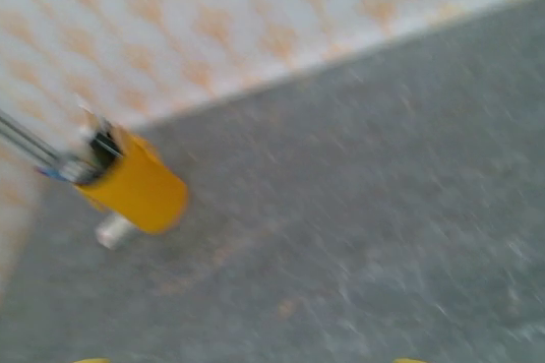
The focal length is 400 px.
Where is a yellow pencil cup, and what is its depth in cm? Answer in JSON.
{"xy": [139, 189], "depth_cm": 49.5}
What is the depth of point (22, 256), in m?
0.703
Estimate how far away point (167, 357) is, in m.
0.446
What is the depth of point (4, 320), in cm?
63.7
